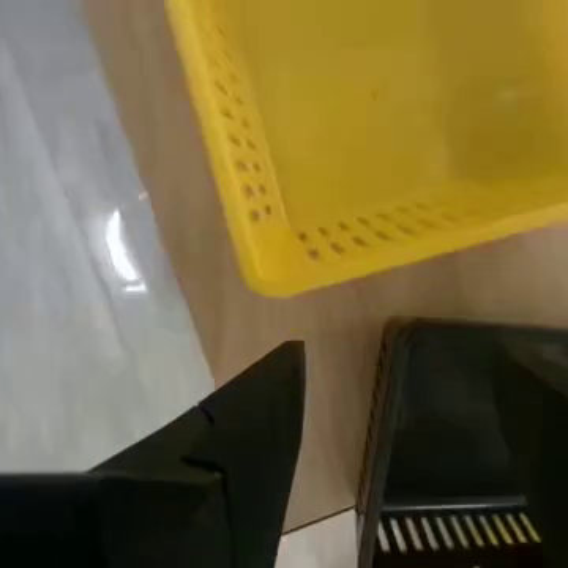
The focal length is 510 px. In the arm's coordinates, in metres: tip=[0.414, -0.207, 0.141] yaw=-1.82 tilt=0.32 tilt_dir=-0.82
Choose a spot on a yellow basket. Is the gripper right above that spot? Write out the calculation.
Yellow basket: at (426, 125)
Going straight down, the gripper lands at: (341, 304)
Gap right in the picture: about 0.037 m
Gap up in the picture: about 0.078 m
Picture right, in the arm's axes = (cos(yaw), sin(yaw)) = (cos(-1.82), sin(-1.82)) = (-0.247, -0.969)
Picture up, in the arm's axes = (-sin(yaw), cos(yaw)) = (0.969, -0.247)
Move = gap right * picture right + gap up * picture up = 0.037 * (-0.247, -0.969) + 0.078 * (0.969, -0.247) = (0.066, -0.055) m
Goal = tip + move = (0.414, -0.207) + (0.066, -0.055) = (0.480, -0.262) m
Length of the move = sqrt(0.066^2 + (-0.055)^2) = 0.086 m
Lined up (within 0.02 m)? 0.086 >= 0.02, so no
